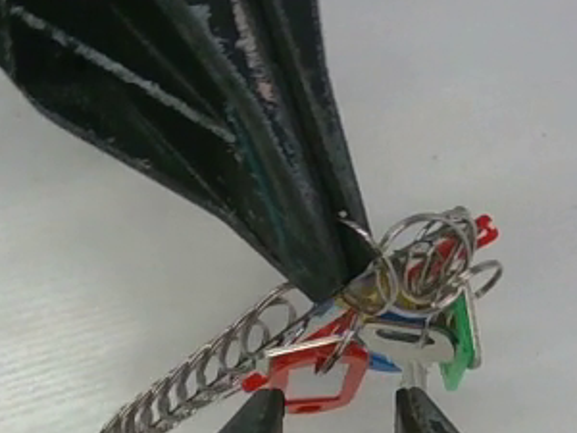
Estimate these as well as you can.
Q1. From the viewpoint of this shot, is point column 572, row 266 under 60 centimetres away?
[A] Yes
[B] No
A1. A

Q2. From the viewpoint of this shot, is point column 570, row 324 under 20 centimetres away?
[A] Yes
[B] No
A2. B

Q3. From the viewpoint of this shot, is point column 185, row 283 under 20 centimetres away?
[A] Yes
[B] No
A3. B

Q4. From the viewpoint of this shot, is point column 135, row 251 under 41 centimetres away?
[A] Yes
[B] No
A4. A

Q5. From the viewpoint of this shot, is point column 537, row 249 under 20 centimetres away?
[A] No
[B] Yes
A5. A

